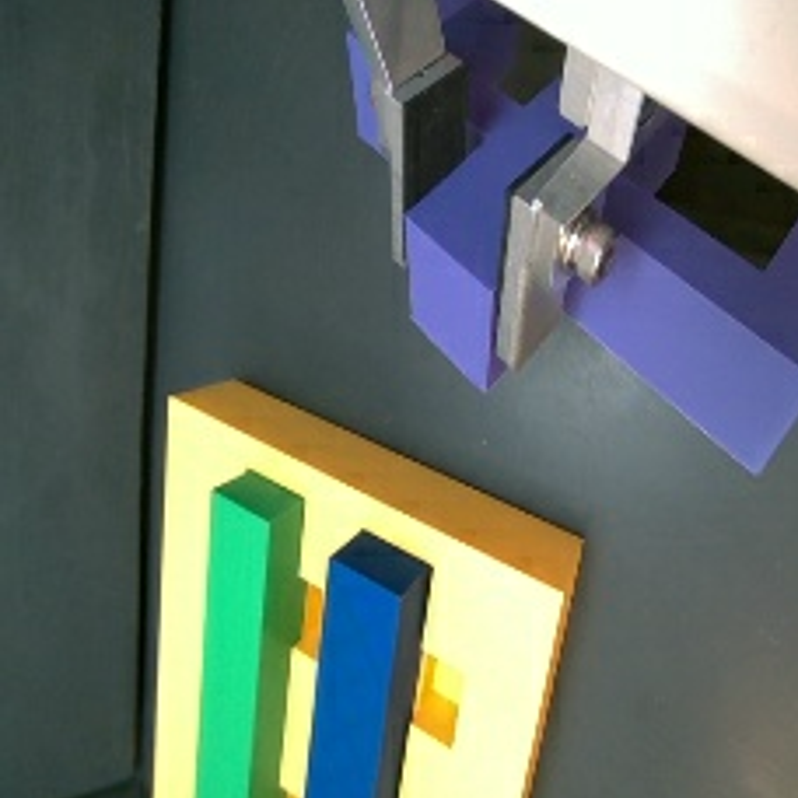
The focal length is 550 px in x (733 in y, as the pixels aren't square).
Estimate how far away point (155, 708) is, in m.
0.438
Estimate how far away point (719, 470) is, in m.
0.248
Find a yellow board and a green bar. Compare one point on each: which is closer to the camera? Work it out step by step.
Yellow board: pixel (502, 575), depth ≈ 24.0 cm
Green bar: pixel (253, 600), depth ≈ 26.6 cm
Depths: 24.0 < 26.6
Closer: yellow board
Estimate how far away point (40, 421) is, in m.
0.361
